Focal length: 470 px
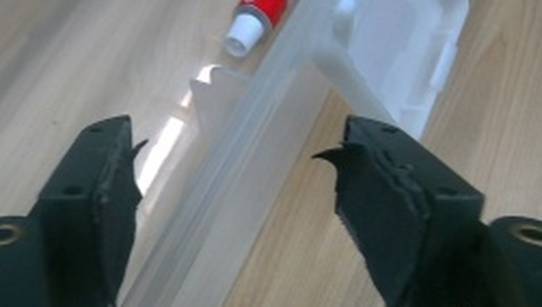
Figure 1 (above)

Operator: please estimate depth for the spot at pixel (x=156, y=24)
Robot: Roughly 25.2 centimetres
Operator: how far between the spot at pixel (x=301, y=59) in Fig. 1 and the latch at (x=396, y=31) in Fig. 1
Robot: Roughly 5.1 centimetres
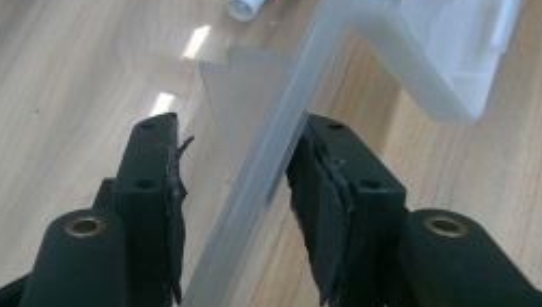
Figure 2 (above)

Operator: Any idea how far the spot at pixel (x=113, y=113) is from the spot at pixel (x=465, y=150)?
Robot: Roughly 13.7 centimetres
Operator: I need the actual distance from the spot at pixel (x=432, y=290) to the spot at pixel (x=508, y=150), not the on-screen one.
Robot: Roughly 13.3 centimetres
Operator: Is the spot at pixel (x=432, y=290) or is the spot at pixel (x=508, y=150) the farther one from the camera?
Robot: The spot at pixel (x=508, y=150)
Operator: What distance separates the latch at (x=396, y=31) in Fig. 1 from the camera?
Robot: Roughly 16.2 centimetres
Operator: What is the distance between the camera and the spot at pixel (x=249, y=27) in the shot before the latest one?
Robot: Roughly 22.4 centimetres
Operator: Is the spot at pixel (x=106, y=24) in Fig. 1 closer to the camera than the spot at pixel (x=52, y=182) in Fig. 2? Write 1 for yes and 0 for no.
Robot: 0
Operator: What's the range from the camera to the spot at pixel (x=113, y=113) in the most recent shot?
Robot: Roughly 19.0 centimetres
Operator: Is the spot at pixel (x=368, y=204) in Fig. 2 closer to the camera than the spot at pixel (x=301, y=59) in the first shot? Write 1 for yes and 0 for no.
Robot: 1
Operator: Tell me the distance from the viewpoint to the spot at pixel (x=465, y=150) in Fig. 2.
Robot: Roughly 18.2 centimetres
